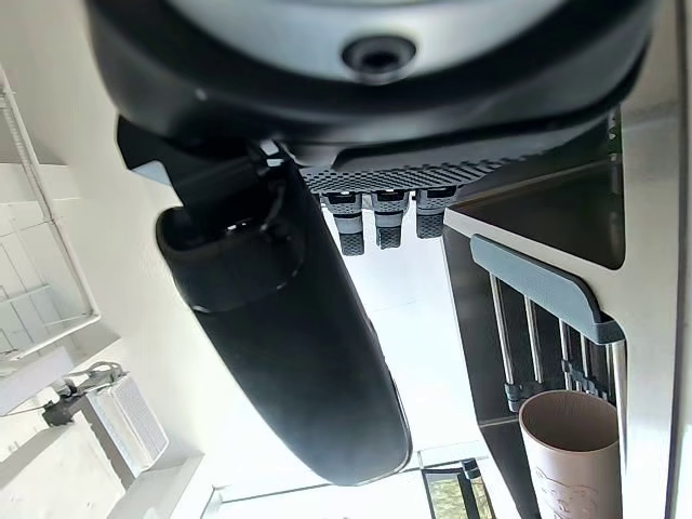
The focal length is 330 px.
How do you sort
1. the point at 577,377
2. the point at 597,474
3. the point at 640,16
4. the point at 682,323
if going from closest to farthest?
the point at 640,16
the point at 682,323
the point at 597,474
the point at 577,377

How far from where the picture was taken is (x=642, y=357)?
0.13 meters

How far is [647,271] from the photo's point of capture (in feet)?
0.40

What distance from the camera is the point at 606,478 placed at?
0.797 ft

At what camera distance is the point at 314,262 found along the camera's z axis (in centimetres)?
6.1

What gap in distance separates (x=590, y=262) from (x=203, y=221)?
0.555ft

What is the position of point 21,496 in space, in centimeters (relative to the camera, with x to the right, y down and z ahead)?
(-116.2, 80.5, 113.6)

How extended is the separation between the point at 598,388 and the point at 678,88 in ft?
0.94

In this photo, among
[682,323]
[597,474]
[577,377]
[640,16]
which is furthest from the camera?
[577,377]

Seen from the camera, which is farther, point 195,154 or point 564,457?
point 564,457

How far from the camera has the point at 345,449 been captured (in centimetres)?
7.7

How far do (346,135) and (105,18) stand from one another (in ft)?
0.11

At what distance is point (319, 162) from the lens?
0.06 m

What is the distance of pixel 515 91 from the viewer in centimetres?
4.7

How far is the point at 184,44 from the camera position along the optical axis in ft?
0.14

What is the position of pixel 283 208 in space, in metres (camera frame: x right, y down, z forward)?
(-0.011, -0.011, 0.057)

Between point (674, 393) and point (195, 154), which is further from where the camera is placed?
point (674, 393)

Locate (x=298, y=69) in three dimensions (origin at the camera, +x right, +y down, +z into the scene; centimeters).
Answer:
(-0.6, -2.7, 4.4)

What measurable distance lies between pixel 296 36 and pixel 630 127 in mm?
129

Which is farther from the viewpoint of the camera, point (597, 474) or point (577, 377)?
point (577, 377)

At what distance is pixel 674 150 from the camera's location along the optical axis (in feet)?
0.33

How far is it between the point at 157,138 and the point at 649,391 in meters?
0.19

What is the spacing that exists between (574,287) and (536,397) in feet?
0.61
